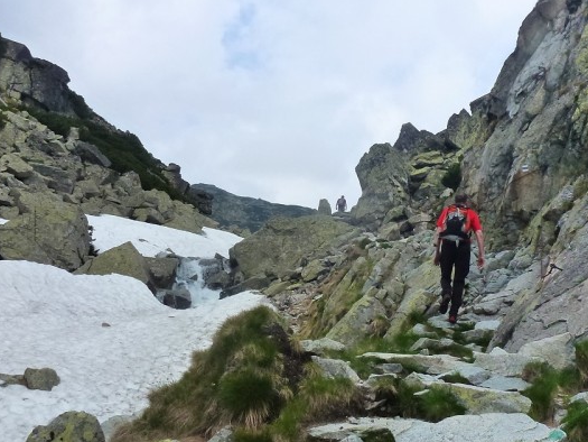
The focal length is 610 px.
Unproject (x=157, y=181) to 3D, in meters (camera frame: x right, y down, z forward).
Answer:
(-14.54, -4.16, 67.77)

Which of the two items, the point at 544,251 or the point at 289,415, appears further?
the point at 544,251

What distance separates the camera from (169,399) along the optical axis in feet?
36.2

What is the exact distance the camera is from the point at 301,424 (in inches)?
324

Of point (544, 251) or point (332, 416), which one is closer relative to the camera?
point (332, 416)

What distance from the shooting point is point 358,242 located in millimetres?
31918

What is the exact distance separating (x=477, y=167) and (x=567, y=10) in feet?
31.4

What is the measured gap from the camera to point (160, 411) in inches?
425

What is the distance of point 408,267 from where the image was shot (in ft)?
77.8

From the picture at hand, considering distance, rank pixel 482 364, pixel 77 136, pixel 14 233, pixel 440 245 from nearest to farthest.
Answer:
pixel 482 364, pixel 440 245, pixel 14 233, pixel 77 136

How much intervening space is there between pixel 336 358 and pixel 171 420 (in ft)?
10.6

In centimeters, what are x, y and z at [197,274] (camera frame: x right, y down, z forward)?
(-635, 366, 4149)

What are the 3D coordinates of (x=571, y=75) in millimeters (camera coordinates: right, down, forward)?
(11824, -6137, 25074)

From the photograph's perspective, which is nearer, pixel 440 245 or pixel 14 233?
pixel 440 245

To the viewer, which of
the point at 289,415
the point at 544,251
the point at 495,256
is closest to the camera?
the point at 289,415

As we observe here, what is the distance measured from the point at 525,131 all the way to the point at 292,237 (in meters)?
21.0

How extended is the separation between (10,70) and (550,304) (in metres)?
82.4

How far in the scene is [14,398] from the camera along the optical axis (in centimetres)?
1633

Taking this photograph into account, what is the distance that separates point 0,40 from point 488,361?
87.3 metres

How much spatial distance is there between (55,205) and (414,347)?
1103 inches

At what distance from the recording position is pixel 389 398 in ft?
30.7

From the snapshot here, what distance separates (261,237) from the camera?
43.7 meters

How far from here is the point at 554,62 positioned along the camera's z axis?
27777mm
